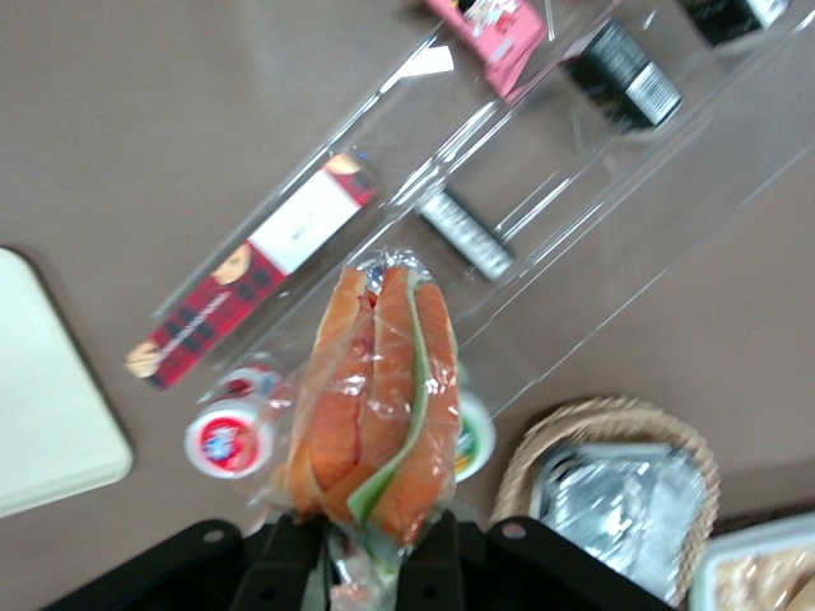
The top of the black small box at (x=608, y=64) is 14.5 centimeters above the table.
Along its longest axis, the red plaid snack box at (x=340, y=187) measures 23.8 centimeters.
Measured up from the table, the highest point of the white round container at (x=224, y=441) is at 17.3 centimeters.
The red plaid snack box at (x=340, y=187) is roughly 4.0 centimeters across.
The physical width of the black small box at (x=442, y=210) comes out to 2.5 centimeters.
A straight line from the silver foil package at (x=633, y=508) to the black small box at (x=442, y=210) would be 37.1 centimeters long.
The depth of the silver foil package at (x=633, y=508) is 48.9 centimeters.
